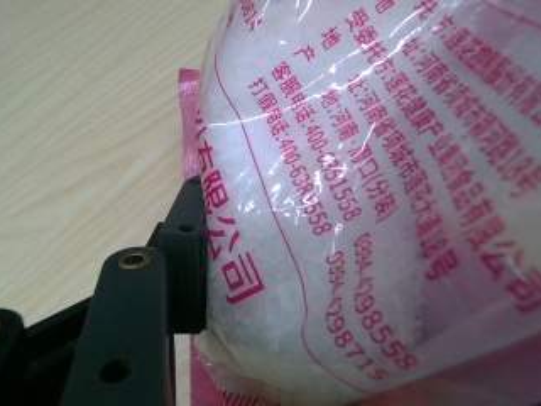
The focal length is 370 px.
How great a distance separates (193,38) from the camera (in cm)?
23.5

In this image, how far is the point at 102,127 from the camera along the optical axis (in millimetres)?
208

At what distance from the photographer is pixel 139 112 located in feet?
0.68

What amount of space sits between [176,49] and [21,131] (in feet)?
0.36

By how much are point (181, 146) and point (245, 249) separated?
123 millimetres

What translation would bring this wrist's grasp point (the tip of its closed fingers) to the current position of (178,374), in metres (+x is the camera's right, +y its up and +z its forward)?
(-0.039, -0.058, 0.014)

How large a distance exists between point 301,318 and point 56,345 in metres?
0.04

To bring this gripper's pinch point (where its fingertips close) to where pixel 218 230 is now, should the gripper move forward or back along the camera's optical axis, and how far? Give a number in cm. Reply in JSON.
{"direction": "back", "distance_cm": 3.4}

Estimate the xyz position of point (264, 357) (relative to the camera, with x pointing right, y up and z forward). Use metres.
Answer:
(-0.001, -0.030, 0.072)

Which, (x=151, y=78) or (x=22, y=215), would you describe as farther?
(x=151, y=78)

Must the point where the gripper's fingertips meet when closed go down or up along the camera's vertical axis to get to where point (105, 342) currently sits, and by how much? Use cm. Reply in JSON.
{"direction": "down", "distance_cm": 1.8}

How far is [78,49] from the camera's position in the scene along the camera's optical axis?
0.26 meters

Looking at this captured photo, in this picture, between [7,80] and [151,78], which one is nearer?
[151,78]

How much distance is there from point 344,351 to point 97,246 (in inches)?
5.31

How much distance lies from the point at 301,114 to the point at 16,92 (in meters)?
0.26

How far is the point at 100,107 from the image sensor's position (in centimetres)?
21.8

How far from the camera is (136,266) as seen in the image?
2.70 inches

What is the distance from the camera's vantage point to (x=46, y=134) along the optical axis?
0.22 m

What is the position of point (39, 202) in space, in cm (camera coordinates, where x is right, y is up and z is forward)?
(-12.0, 0.0, 18.7)

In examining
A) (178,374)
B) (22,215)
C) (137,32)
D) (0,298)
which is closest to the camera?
(178,374)

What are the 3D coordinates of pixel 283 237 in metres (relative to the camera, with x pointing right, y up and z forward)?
(0.002, -0.007, 0.073)

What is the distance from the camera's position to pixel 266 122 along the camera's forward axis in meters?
0.08

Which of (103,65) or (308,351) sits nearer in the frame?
(308,351)

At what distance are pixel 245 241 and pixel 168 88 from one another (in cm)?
16.5

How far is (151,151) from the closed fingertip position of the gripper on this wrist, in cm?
10.6

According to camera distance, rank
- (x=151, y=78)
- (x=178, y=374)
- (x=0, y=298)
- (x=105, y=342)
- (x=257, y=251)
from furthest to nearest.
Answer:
(x=151, y=78), (x=0, y=298), (x=178, y=374), (x=257, y=251), (x=105, y=342)

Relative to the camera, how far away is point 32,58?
0.894 feet
